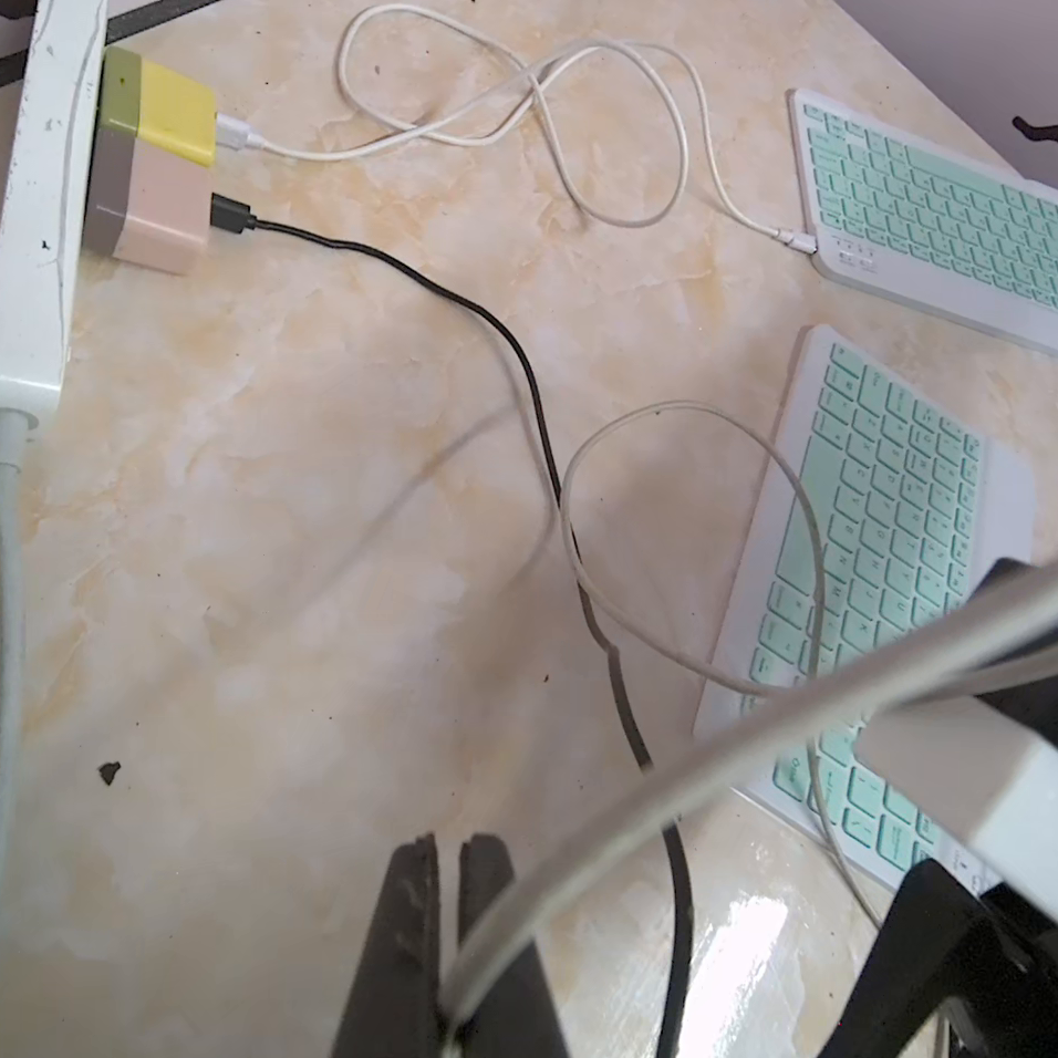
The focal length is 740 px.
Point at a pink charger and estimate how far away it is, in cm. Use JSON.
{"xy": [146, 217], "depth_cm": 28.7}
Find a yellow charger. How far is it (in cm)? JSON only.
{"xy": [172, 113], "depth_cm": 30.8}
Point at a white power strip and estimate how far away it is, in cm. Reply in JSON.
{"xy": [43, 177], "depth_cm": 26.5}
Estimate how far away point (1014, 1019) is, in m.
0.17
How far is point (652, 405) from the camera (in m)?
0.36
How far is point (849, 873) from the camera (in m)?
0.30
